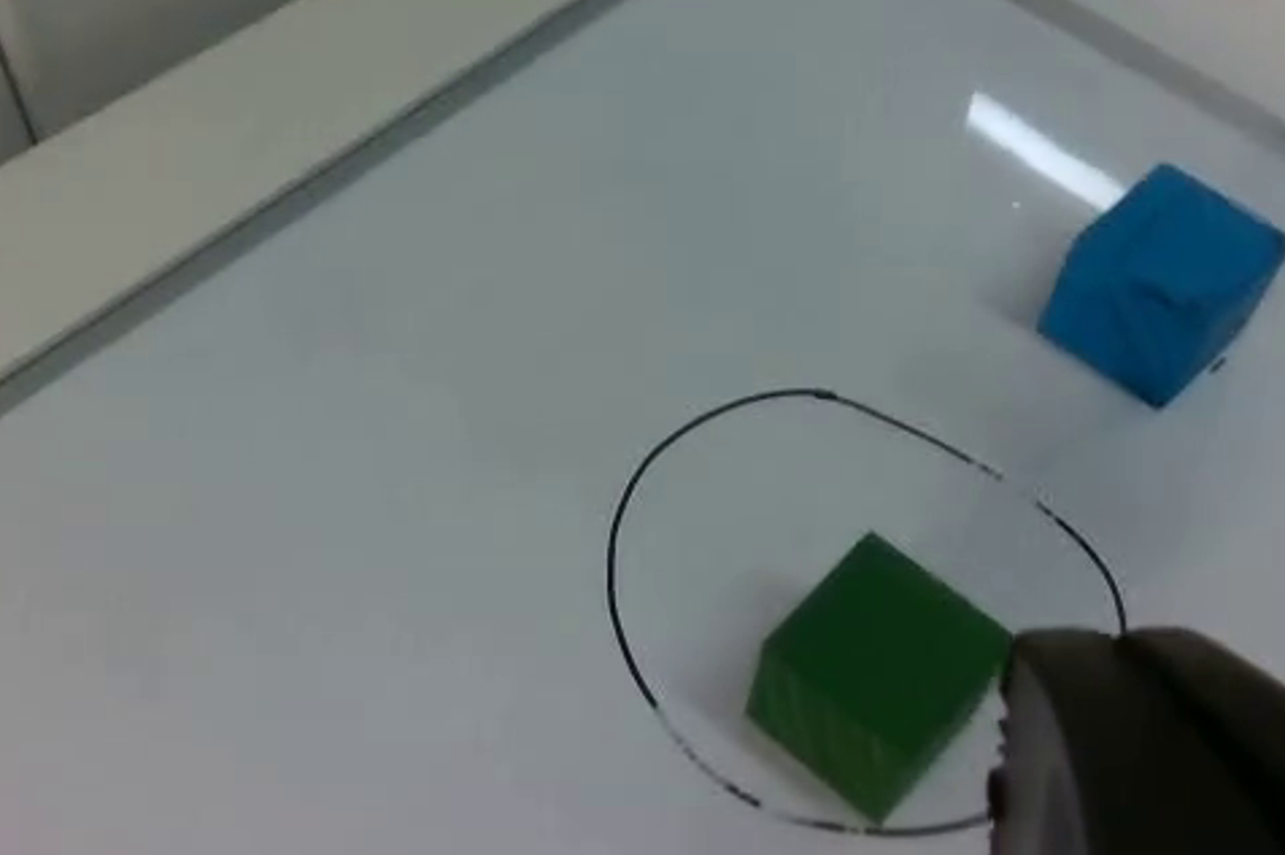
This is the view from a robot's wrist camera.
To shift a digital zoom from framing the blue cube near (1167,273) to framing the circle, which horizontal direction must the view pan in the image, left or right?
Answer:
Left
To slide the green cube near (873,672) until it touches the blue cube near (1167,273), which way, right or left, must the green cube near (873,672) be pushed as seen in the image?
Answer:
Right
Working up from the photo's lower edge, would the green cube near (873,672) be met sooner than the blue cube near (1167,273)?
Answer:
Yes
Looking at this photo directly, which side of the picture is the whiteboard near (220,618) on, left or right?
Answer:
Left
